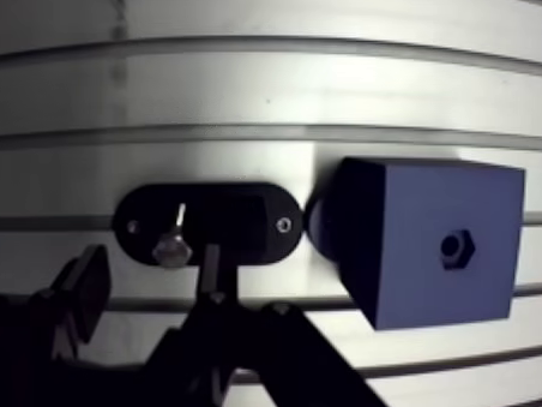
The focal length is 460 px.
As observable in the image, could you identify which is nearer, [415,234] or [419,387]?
[415,234]

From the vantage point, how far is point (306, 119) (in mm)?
252

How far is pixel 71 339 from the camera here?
0.416 ft

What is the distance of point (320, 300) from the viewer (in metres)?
0.28

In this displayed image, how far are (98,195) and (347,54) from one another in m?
0.16

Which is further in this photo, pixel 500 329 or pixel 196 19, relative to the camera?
pixel 500 329

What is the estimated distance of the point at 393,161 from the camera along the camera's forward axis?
0.21m

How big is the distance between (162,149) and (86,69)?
65 millimetres

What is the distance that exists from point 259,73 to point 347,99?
0.167 ft

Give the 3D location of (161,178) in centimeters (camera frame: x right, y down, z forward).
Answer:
(-6.1, -1.4, 25.0)

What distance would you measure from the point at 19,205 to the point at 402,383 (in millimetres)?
270

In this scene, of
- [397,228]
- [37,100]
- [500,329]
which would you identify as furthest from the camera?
[500,329]

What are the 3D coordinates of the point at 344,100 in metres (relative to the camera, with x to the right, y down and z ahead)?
(0.042, -0.058, 0.252)

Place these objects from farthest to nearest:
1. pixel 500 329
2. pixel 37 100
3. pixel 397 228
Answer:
pixel 500 329 → pixel 37 100 → pixel 397 228

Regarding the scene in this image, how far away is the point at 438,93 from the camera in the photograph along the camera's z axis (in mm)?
256

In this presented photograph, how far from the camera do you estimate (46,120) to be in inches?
9.42

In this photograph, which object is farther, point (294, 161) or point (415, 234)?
point (294, 161)

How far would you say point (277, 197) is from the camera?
0.25m

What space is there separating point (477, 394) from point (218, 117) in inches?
10.33

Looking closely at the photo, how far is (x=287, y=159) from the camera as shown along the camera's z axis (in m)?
0.26

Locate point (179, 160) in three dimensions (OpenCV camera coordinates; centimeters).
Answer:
(-5.0, -2.4, 25.0)

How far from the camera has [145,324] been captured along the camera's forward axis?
263 mm

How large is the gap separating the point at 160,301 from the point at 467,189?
0.18 meters
